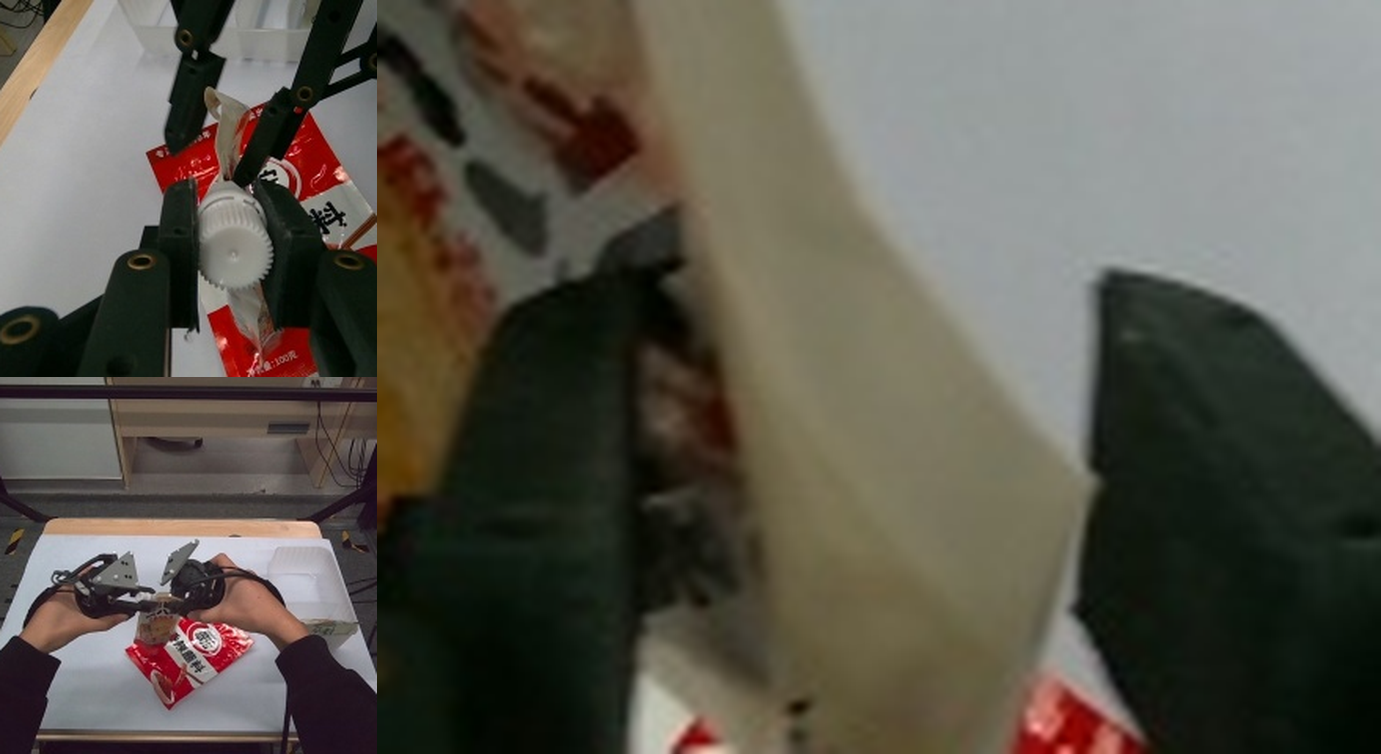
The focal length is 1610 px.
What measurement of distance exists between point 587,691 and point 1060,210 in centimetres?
23.7

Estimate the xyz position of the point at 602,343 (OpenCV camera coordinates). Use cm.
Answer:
(-1.7, -0.2, 9.6)

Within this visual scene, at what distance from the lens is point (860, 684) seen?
0.353 feet

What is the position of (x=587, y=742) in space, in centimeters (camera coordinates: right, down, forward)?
(-1.4, 1.7, 7.5)

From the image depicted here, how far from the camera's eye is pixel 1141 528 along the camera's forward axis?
94mm

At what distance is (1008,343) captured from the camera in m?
0.293

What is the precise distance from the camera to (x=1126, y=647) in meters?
0.097

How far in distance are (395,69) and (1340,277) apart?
23.1 cm

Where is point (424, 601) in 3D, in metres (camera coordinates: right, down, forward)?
(-0.021, 0.010, 0.073)

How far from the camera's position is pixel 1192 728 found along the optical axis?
8.8 centimetres

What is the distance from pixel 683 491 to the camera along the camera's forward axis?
11.1 cm

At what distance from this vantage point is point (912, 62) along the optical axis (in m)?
0.300

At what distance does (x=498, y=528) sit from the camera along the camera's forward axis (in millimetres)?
76

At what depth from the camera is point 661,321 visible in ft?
0.350
